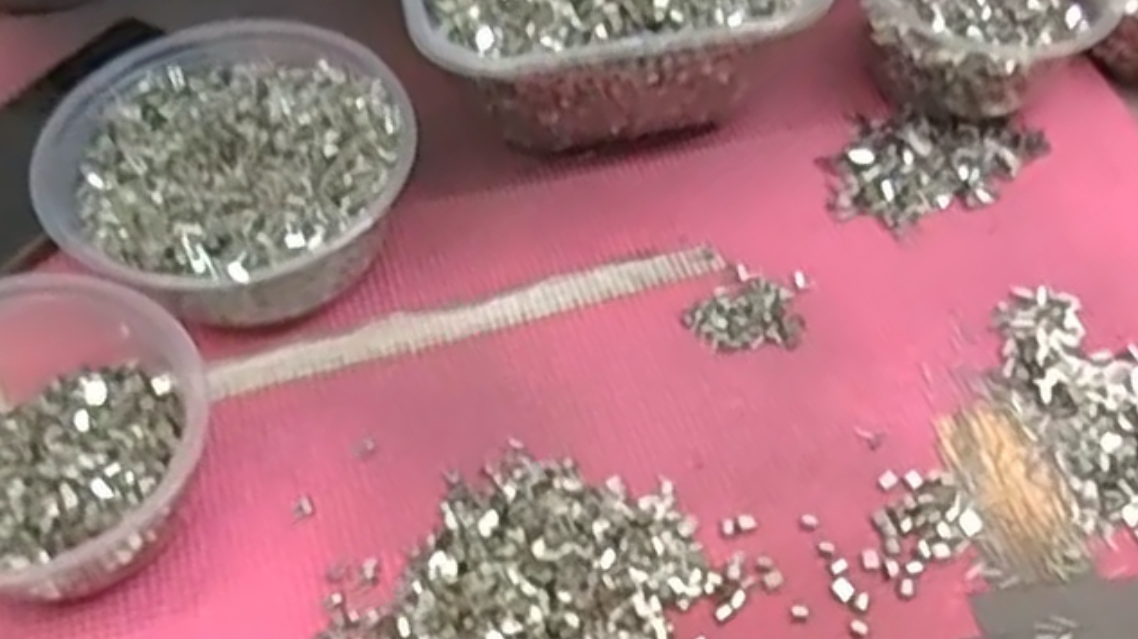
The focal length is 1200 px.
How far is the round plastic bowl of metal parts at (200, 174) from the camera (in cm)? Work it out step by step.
Edge pixels: (29, 162), (415, 162)
Real span ≈ 15.4 cm
Apparent span = 415 − 29 = 386 px
Depth = focal length × real span / apparent span = 1200 × 15.4 / 386 = 47.9 cm
